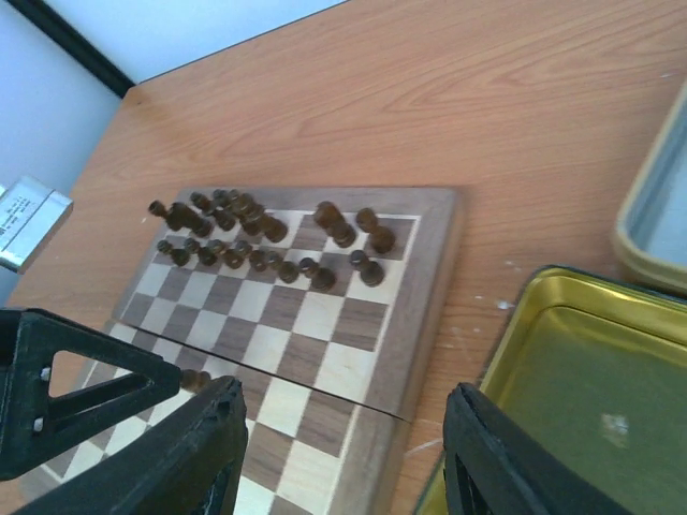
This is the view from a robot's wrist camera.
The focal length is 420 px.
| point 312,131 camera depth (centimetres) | 40.8 |
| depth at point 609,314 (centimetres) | 20.2 |
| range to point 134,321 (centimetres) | 35.6 |
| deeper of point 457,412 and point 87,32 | point 87,32 |
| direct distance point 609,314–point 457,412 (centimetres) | 15.7 |
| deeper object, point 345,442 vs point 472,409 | point 345,442 |
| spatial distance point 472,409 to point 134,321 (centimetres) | 34.5 |
